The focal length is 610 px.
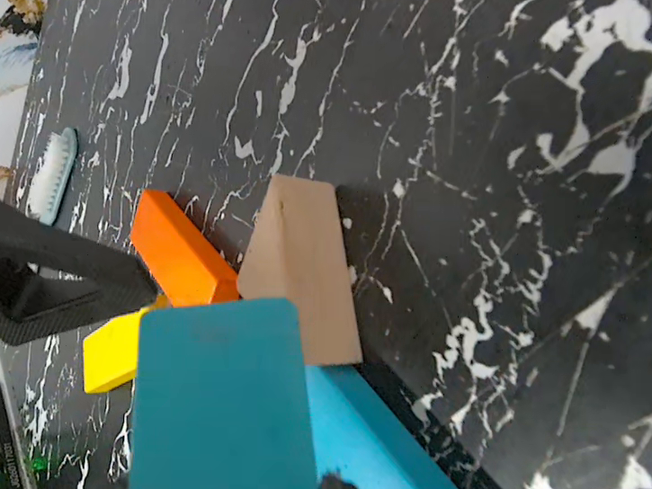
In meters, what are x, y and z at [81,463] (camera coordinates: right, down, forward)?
(-0.156, 0.127, 0.378)

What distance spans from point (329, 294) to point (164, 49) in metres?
0.20

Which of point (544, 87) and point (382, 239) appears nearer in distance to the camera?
point (544, 87)

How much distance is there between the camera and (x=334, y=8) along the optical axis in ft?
0.74

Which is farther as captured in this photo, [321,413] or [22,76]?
[22,76]

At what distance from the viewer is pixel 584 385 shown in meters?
0.15

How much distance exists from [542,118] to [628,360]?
0.06 metres

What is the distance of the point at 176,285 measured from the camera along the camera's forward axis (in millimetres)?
272

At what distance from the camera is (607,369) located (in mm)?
151

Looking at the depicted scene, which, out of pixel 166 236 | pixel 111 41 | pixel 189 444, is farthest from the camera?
pixel 111 41

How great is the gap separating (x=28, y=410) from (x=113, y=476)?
17.5 centimetres

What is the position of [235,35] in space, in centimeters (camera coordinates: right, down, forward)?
(-4.5, -9.3, 27.6)

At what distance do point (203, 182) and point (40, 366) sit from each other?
0.26m

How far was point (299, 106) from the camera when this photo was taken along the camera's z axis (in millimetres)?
236

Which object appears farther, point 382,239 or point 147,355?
point 382,239

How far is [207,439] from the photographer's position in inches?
3.54

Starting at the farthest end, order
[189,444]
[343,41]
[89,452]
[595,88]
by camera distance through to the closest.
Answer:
[89,452], [343,41], [595,88], [189,444]

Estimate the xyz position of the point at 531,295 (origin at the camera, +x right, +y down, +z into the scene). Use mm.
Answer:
(50, 11, 165)

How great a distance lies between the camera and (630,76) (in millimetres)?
149

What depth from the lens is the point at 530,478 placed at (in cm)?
16.3

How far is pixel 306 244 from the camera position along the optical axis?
0.20 metres

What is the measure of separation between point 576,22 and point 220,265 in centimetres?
16.1

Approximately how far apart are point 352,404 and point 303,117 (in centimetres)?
10.3
